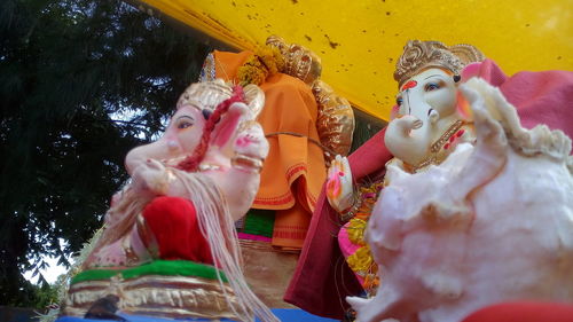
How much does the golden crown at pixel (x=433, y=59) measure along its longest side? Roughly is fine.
98 millimeters

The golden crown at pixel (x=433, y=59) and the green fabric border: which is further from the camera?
the golden crown

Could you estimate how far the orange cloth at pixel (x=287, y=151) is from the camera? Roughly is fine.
1269 millimeters

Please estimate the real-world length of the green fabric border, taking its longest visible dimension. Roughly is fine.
127 millimeters

